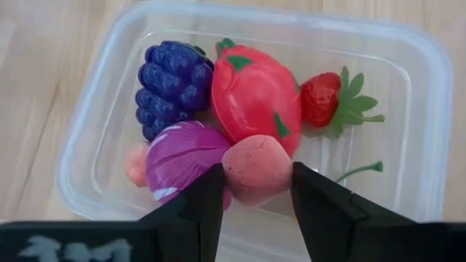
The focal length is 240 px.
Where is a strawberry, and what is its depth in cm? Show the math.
Pixel: (324, 98)
Edges: (328, 72), (345, 124)
Span in pixels = sqrt((345 - 328)^2 + (124 - 72)^2) = 55 px
Physical span: about 3.2 cm
Distance = focal length * physical span / span in pixels = 240 * 3.2 / 55 = 14.0 cm
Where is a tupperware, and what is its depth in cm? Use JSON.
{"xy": [408, 109], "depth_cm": 14.6}
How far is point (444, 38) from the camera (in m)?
0.152
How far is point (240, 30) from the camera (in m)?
0.180
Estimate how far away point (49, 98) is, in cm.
19.9
